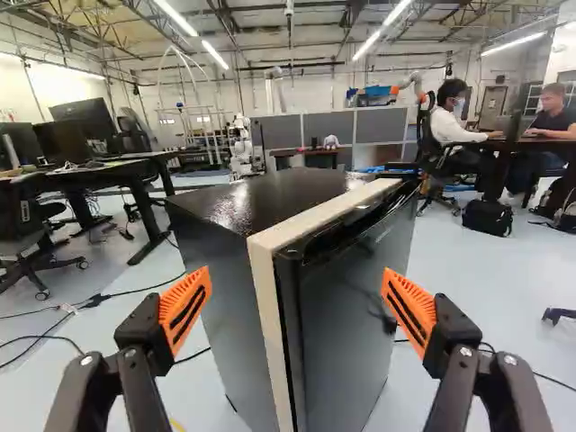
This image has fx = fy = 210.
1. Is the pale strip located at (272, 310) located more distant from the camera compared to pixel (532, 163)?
No.
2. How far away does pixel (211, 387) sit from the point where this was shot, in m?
0.841 meters.
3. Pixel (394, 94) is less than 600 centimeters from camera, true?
Yes.
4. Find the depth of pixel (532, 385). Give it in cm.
8.6 centimeters.
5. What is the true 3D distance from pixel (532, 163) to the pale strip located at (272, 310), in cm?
309.2 centimeters.
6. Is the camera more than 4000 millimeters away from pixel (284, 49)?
Yes.
